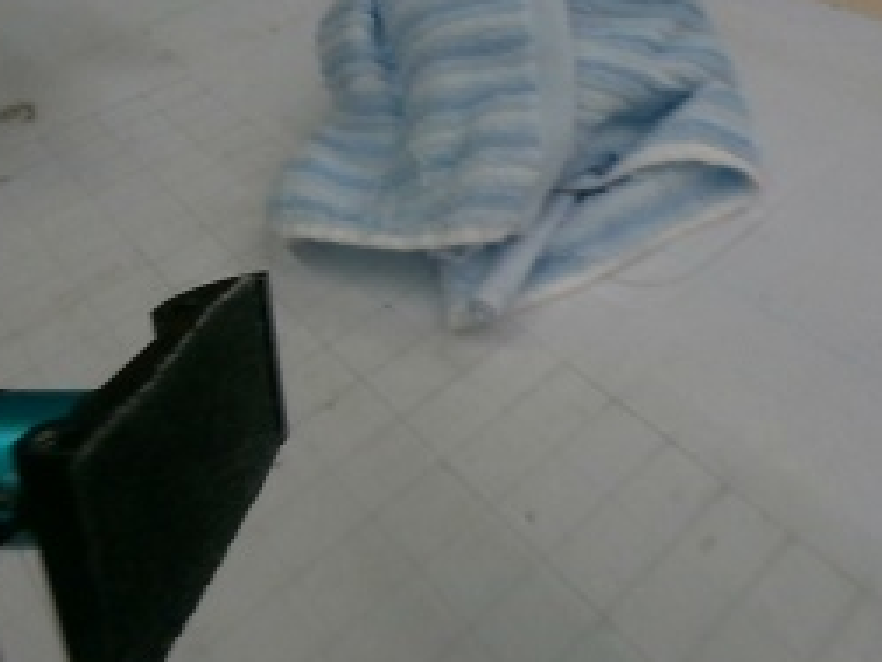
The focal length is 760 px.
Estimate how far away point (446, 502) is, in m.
0.197
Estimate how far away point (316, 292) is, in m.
0.255
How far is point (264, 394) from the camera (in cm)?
9.5
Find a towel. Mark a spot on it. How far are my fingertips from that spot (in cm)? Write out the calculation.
Where the fingertips would meet: at (580, 324), depth: about 11.2 cm
Towel: at (516, 85), depth: about 24.3 cm
Forward = object depth - fingertip depth = 24.3 - 11.2 = 13.1 cm
Right of the fingertips: about -1.0 cm
Down from the fingertips: about -6.8 cm
Straight-line distance = sqrt(forward^2 + right^2 + down^2) = sqrt(13.1^2 + (-1.0)^2 + (-6.8)^2) = 14.8 cm
